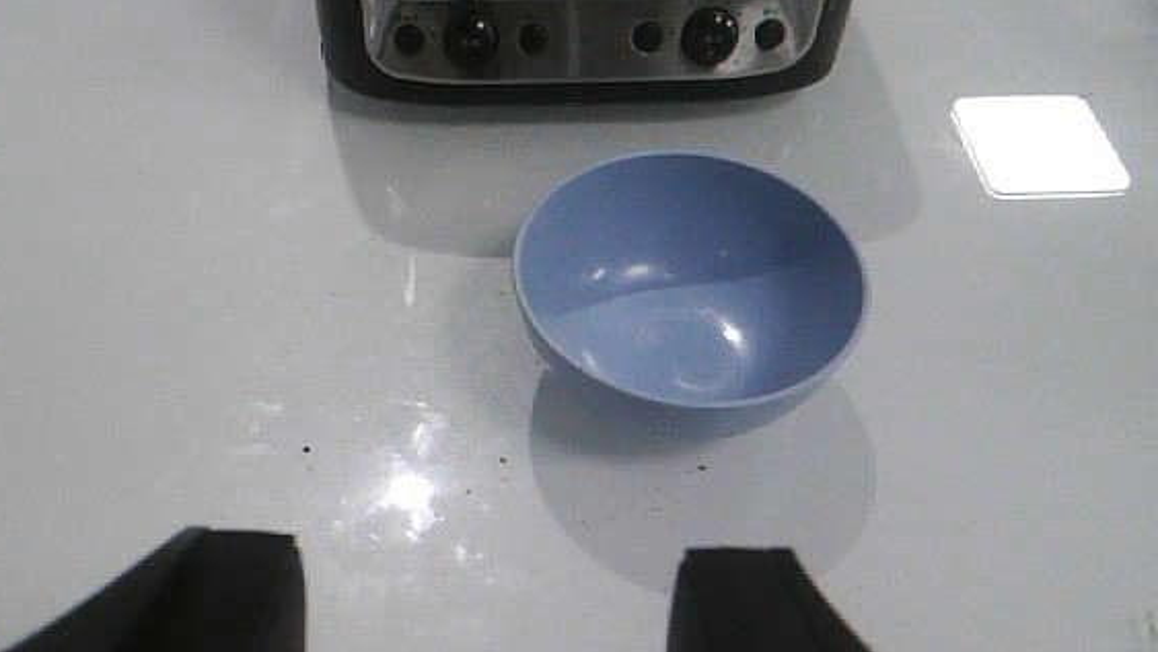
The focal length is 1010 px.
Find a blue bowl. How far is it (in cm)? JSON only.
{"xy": [690, 288], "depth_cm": 44.7}
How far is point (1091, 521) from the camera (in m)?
0.383
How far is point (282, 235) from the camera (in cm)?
47.7
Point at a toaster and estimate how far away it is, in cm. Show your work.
Location: (439, 15)
Edges: (319, 15), (846, 15)
Size in the image = 846 − 319 = 527 px
True size ≈ 25.6 cm
Distance from the camera = focal length × true size ÷ size in the image = 1010 × 25.6 ÷ 527 = 49.1 cm
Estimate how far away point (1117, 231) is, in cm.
47.9
